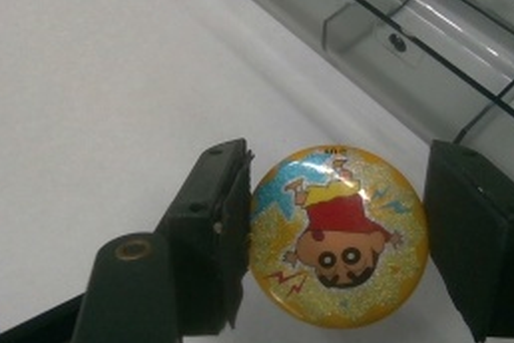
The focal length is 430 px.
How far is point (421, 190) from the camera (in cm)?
14.9
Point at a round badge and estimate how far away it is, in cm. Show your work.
Position in the image: (339, 250)
Edge pixels: (338, 146), (338, 326)
Size in pixels = 326 - 146 = 180 px
Real size ≈ 3.7 cm
Distance = focal length × real size / size in pixels = 430 × 3.7 / 180 = 8.8 cm
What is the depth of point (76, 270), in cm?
13.7
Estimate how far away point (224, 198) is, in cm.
7.6
